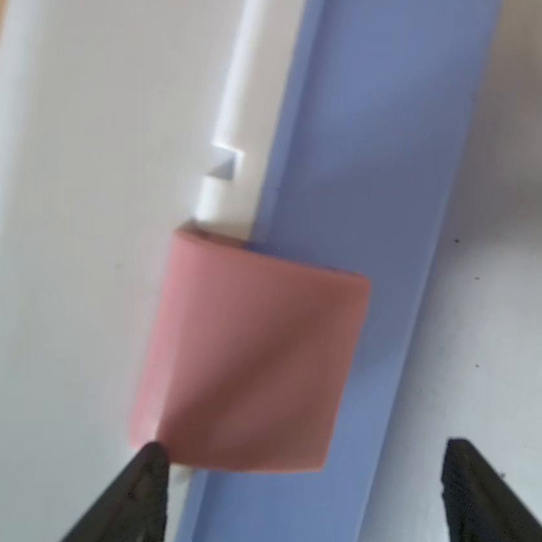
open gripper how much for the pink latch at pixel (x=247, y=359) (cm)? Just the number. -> 4.7
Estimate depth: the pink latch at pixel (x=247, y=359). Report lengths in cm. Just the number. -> 9.6
